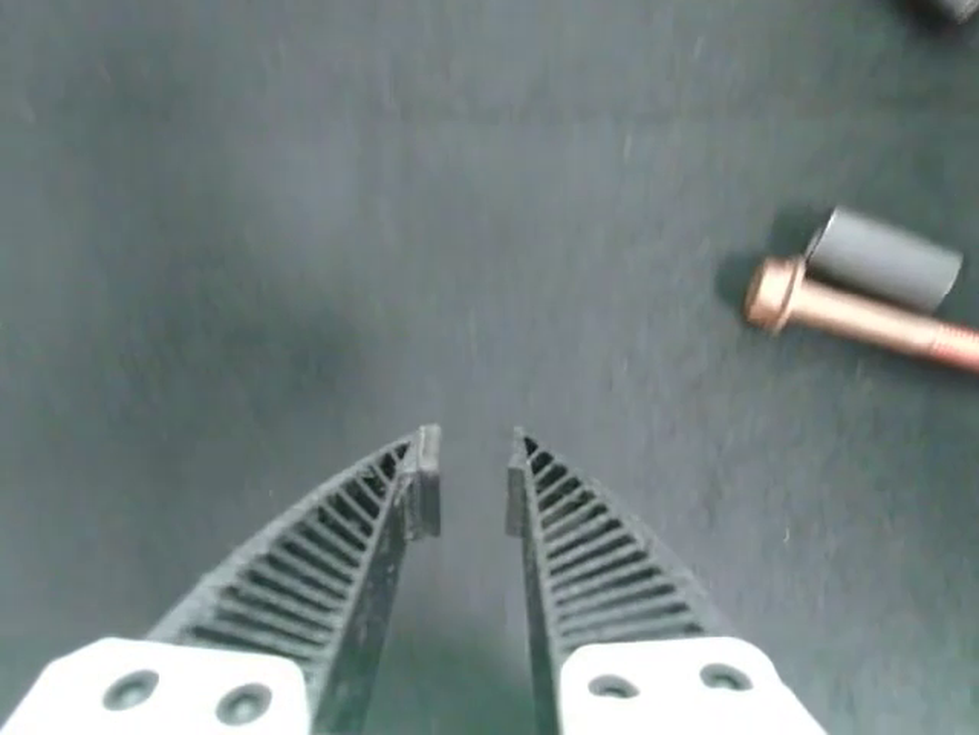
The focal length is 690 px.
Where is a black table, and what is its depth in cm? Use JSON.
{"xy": [231, 201], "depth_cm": 22.4}
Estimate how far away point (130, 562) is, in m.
0.21
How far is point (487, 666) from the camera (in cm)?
19.5
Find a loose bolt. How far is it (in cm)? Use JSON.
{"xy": [865, 322], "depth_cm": 18.2}
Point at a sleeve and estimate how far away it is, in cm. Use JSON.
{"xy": [887, 258], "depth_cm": 18.2}
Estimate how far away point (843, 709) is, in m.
0.18
